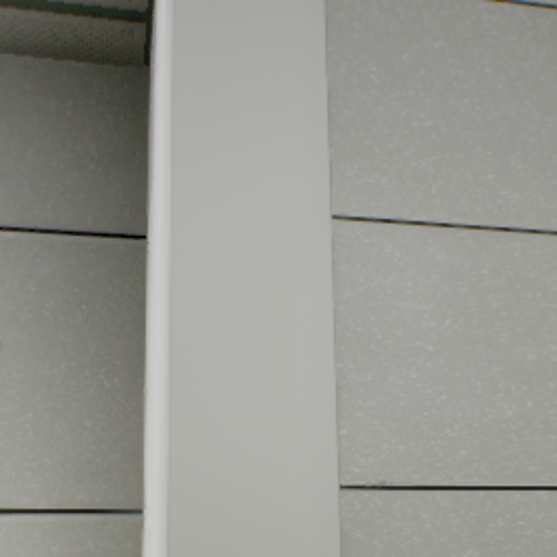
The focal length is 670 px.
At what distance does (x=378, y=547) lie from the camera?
3.52 feet

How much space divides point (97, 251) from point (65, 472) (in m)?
0.81

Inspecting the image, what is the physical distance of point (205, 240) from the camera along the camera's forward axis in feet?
3.81

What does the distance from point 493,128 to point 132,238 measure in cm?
145

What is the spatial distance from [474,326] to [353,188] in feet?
1.10

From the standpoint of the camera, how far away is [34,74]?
2.65m

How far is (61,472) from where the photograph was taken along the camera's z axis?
2147 millimetres

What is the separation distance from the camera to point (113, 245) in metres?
2.48

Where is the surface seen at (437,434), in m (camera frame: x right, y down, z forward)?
(0.28, 0.28, 1.17)

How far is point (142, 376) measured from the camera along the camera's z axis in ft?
7.66

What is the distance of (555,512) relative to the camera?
1172 millimetres

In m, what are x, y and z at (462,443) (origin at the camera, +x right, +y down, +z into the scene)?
(0.32, 0.30, 1.18)

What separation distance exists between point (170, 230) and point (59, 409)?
4.34ft

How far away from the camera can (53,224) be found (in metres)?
2.46

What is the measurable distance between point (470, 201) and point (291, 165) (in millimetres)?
358

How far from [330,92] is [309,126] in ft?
0.37

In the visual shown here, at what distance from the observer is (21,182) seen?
2487 mm

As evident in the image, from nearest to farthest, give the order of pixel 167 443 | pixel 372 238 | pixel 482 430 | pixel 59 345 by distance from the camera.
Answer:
pixel 167 443 → pixel 482 430 → pixel 372 238 → pixel 59 345

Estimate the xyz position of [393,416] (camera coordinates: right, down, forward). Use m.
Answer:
(0.20, 0.25, 1.16)

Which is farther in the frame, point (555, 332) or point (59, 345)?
point (59, 345)

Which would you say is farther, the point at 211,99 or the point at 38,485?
the point at 38,485

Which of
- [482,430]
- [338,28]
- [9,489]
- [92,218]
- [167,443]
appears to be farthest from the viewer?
[92,218]
